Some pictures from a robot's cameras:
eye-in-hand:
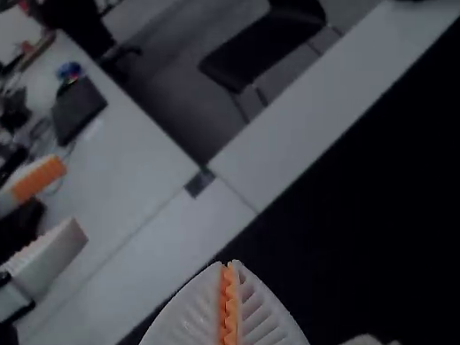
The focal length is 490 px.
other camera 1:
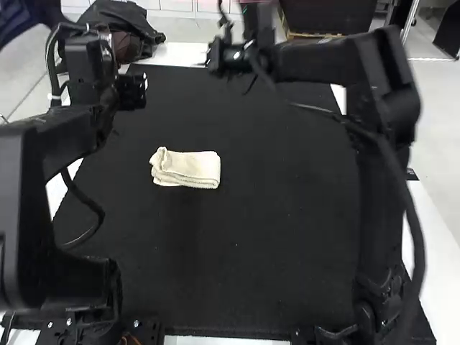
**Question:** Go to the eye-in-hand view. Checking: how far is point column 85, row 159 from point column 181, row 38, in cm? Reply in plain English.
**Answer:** Approximately 286.0 cm.

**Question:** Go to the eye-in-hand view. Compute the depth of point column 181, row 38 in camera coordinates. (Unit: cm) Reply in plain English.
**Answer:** 378.0 cm.

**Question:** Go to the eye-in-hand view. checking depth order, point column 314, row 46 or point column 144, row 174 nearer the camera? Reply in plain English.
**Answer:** That's point column 144, row 174.

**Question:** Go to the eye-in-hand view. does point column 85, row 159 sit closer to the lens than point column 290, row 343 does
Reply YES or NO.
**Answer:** NO.

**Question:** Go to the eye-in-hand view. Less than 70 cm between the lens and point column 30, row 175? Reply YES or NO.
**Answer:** YES.

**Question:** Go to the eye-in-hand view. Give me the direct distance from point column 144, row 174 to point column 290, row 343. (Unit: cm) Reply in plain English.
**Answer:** Somewhere around 79.5 cm.

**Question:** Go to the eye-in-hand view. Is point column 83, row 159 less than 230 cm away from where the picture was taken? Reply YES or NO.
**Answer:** YES.

